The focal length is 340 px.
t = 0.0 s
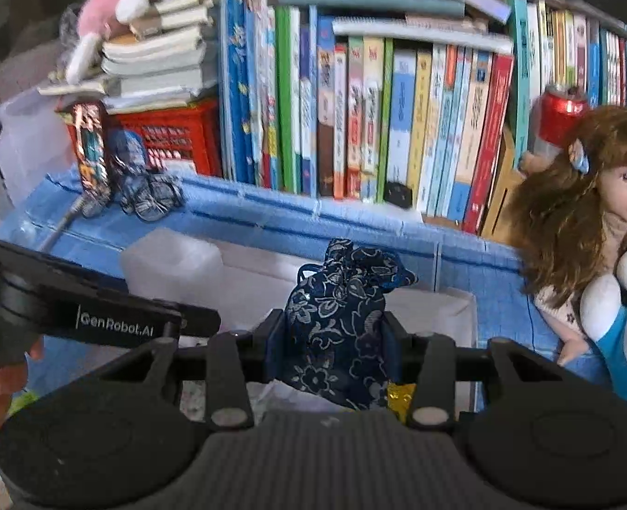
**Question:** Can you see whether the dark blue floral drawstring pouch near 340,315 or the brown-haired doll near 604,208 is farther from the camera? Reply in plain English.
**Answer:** Looking at the dark blue floral drawstring pouch near 340,315 and the brown-haired doll near 604,208, the one further back is the brown-haired doll.

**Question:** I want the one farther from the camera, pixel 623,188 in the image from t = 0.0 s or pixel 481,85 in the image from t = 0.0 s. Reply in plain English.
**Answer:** As for pixel 623,188 in the image from t = 0.0 s and pixel 481,85 in the image from t = 0.0 s, the farther away is pixel 481,85 in the image from t = 0.0 s.

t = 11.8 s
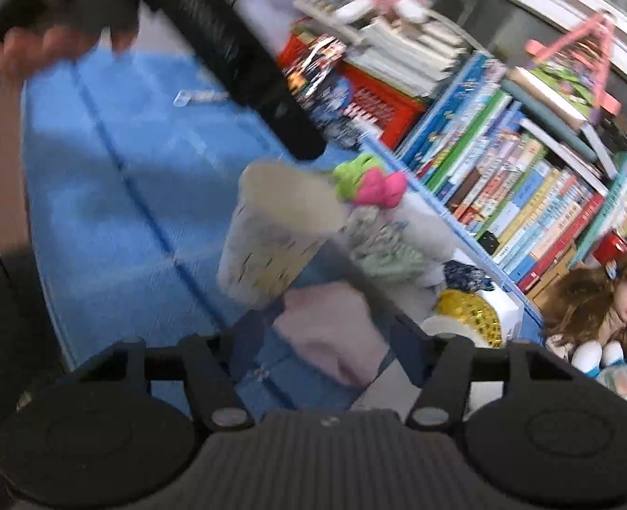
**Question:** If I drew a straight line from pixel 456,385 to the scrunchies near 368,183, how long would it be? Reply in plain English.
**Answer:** A straight line from pixel 456,385 to the scrunchies near 368,183 would be 0.305 m long.

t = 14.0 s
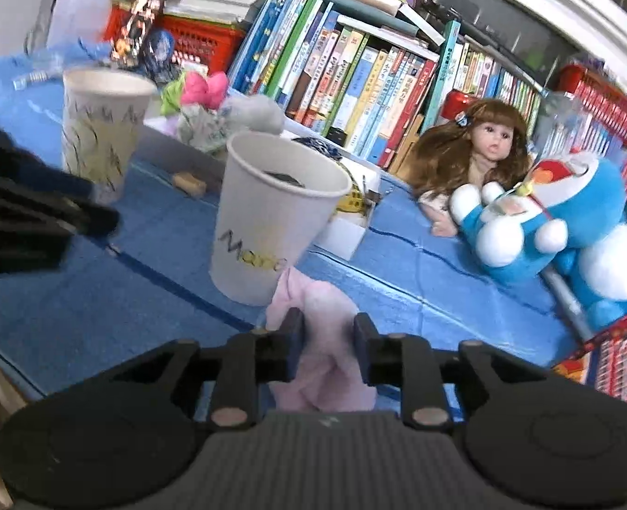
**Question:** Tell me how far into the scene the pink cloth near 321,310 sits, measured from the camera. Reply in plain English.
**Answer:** The pink cloth near 321,310 lies at roughly 0.129 m from the camera.

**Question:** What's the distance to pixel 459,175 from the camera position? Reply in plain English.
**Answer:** The camera sees pixel 459,175 at a depth of 0.474 m.

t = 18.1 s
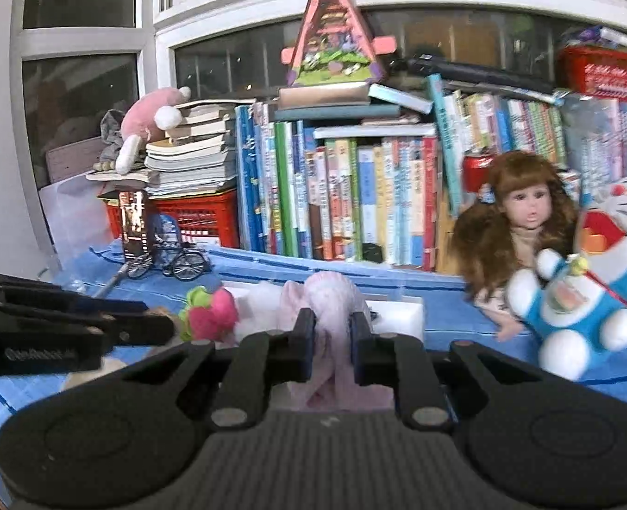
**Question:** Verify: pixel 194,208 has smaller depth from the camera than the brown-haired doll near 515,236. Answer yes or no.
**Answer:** No

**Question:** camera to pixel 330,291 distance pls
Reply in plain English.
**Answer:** Pixel 330,291 appears at a camera distance of 0.141 m.

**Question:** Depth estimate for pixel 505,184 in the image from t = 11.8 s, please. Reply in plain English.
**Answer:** From where the picture was taken, pixel 505,184 in the image from t = 11.8 s is about 0.546 m away.

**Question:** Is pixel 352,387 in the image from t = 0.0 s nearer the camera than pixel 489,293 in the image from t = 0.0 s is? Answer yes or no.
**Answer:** Yes

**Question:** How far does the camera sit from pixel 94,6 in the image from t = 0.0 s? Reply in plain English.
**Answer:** The distance from the camera to pixel 94,6 in the image from t = 0.0 s is 0.346 m.

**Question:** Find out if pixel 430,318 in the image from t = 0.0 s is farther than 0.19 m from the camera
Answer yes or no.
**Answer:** Yes

